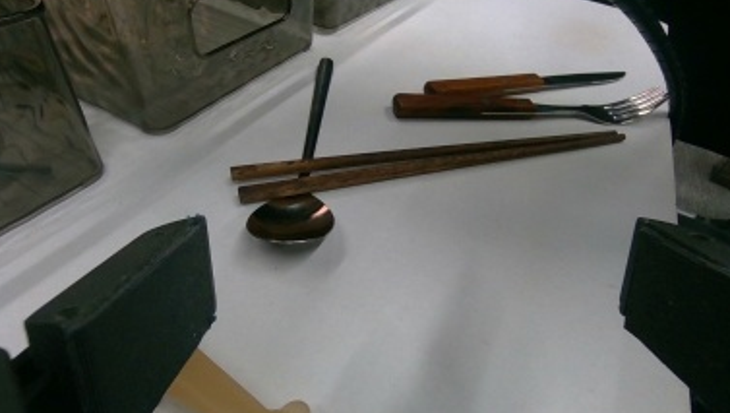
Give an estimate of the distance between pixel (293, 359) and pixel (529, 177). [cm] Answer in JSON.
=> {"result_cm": 16.3}
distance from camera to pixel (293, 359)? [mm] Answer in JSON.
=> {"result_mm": 149}
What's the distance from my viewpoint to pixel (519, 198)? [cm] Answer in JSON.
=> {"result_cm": 22.2}
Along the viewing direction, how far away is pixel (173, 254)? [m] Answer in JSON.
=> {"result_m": 0.073}
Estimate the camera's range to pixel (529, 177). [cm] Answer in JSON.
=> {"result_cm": 23.6}
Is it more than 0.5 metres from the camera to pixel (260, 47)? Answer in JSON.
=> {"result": false}
